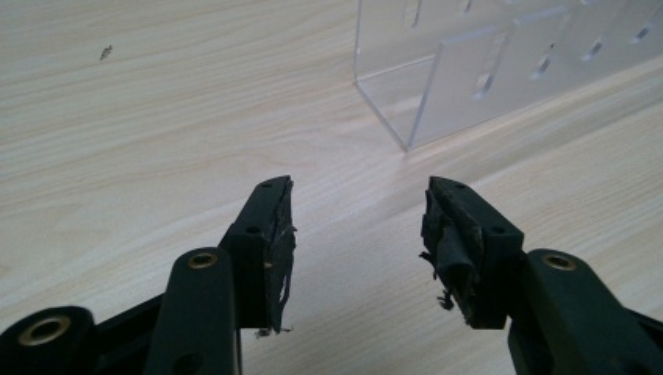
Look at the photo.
- the spot at (x=265, y=67) vs the spot at (x=171, y=158) nearer: spot at (x=171, y=158)
- the spot at (x=480, y=103) z-depth (millimeters): 182
- the spot at (x=382, y=280) / the spot at (x=480, y=103) distance (millimeters): 108
- the spot at (x=566, y=266) depth (from camera) (millimeters): 67
- lens-to-spot at (x=32, y=135) distance (millimeters): 193
- the spot at (x=635, y=208) observed depth (millimeters): 174
